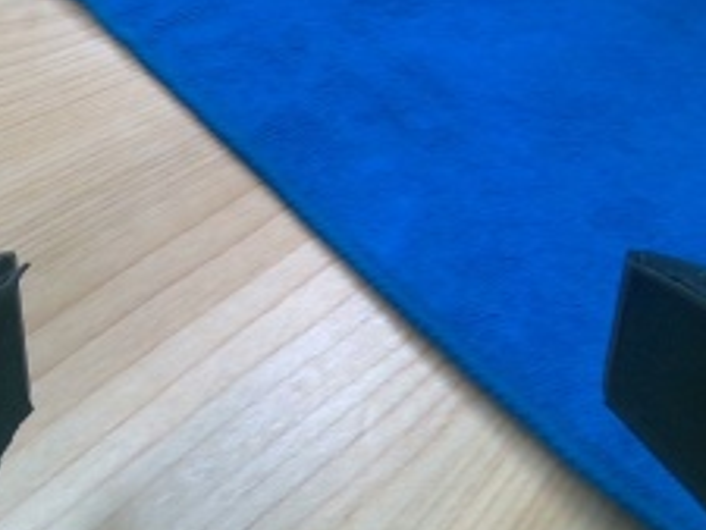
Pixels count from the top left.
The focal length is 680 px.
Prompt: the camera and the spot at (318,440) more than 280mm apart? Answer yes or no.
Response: no

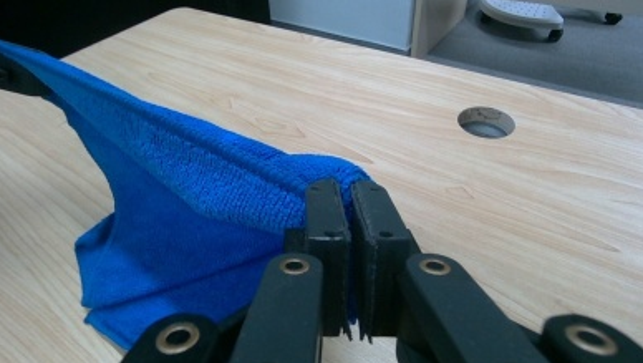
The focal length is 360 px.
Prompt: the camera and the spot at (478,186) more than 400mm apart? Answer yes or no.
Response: no

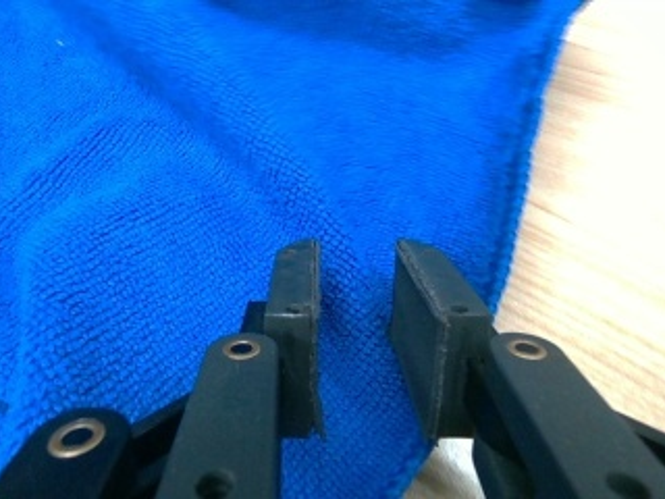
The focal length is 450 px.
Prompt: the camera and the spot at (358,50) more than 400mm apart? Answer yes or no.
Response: no

